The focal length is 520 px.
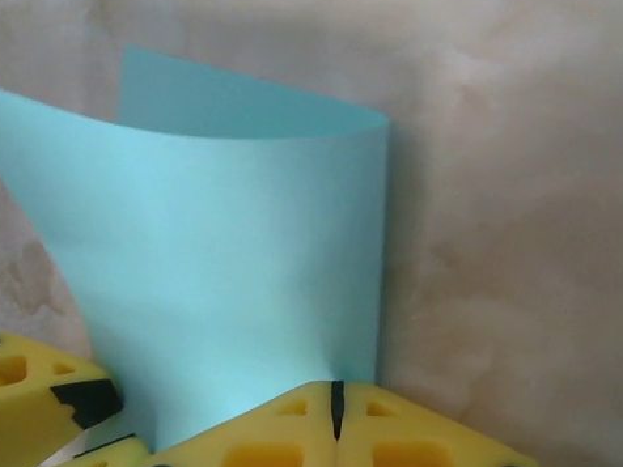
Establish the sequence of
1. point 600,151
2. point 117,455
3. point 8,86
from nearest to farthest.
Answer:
point 600,151 < point 117,455 < point 8,86

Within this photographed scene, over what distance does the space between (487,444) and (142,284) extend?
99 millimetres

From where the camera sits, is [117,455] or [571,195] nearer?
[571,195]

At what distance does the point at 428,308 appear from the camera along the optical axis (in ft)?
0.287

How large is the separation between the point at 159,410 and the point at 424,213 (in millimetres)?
103

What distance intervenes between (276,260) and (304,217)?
12 mm

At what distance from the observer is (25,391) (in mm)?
145

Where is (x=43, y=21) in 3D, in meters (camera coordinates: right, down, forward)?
(-0.084, -0.067, 0.163)

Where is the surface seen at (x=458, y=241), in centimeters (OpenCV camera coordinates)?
(2.4, 0.1, 8.2)

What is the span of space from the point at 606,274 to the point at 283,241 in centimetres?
5.6

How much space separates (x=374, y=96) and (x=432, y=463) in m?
0.059

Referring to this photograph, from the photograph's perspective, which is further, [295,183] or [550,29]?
[295,183]

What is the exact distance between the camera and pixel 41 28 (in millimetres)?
164

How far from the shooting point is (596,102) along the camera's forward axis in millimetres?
66

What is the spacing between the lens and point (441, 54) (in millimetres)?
80

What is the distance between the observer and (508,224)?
0.077 meters

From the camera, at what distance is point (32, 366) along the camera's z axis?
0.152 meters

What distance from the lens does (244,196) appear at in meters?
0.102

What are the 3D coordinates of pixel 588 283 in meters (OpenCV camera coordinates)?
(0.039, 0.007, 0.070)

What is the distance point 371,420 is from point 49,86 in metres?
0.149

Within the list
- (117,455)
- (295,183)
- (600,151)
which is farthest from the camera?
(117,455)

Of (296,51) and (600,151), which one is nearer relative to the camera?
(600,151)

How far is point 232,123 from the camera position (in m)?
0.113
